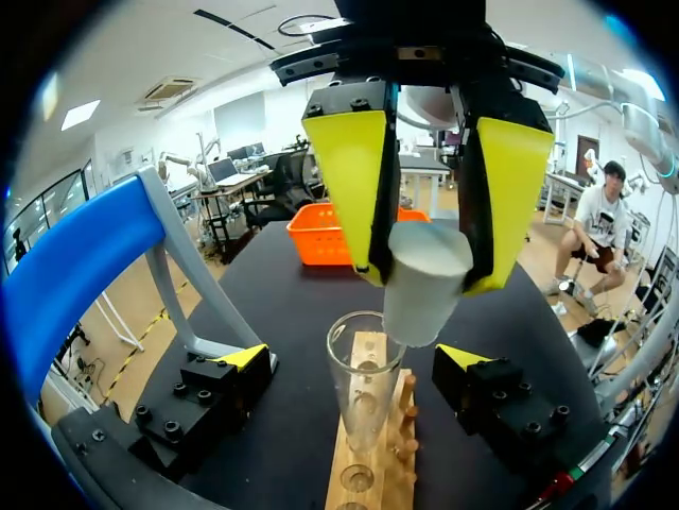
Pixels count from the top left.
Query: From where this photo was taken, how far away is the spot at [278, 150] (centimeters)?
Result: 480.1 cm
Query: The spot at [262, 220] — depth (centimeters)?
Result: 163.7 cm
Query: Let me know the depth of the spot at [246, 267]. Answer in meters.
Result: 0.480 m
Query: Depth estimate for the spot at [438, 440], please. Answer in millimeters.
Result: 171 mm
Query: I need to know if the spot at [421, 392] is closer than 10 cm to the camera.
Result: Nope
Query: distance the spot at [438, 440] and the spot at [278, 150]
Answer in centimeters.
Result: 582.6 cm
